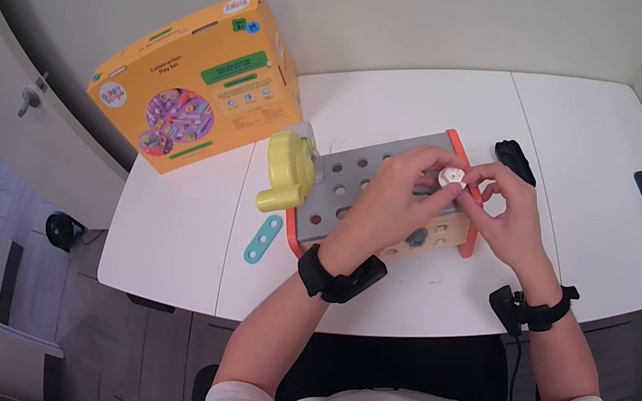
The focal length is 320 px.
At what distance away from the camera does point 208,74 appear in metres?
0.55

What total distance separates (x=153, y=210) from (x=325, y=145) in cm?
43.0

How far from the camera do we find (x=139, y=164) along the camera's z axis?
787 millimetres

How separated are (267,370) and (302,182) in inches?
8.50

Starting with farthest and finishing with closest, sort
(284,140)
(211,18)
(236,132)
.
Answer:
(236,132) → (211,18) → (284,140)

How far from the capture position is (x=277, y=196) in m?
0.27

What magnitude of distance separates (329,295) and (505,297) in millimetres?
223

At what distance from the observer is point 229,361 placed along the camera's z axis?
33.1cm

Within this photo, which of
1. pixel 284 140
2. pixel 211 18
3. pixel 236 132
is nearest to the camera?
pixel 284 140

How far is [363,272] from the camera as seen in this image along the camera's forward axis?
352mm

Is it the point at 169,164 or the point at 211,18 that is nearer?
the point at 211,18

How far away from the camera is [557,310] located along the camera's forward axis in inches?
10.96

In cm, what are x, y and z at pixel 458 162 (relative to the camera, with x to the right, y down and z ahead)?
(14.6, -4.0, 31.9)

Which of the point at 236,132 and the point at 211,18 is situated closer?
the point at 211,18

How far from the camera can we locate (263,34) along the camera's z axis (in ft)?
1.62

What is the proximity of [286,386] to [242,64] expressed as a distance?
2.022 ft

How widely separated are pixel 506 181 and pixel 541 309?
160 mm

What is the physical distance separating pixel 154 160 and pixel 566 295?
843mm

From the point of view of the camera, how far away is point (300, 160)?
0.32 m

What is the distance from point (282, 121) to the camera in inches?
26.25

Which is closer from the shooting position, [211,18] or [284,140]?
[284,140]

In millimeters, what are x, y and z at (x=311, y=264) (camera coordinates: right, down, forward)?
(-10, 64, 322)

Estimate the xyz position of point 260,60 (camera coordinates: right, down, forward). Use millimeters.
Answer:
(-117, -250, 539)
